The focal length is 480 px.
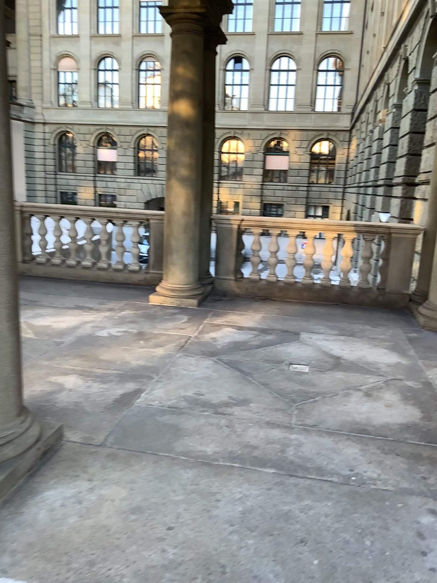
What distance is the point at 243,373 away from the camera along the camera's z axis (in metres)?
3.63

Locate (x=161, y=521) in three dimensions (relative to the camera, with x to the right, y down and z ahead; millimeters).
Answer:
(-232, 977, 1999)

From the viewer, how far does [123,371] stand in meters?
3.56

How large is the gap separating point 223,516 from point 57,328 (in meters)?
2.89

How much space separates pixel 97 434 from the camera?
2645 millimetres

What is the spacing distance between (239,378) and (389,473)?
136 cm

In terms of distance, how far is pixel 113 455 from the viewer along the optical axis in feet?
8.07

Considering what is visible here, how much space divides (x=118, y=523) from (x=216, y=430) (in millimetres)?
888

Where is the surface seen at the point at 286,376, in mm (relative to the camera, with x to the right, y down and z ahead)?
(517, 678, 3613)

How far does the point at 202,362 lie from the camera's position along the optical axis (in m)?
3.82

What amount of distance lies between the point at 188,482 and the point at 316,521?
0.60 metres

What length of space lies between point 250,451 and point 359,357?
1831 millimetres

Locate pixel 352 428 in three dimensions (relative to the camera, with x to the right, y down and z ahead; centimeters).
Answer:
(79, 84, 284)

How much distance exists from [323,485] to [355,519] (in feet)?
0.83

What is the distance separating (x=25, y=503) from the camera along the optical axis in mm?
2078

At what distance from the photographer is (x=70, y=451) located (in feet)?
8.15

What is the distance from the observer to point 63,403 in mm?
3004

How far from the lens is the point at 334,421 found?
2.92 metres
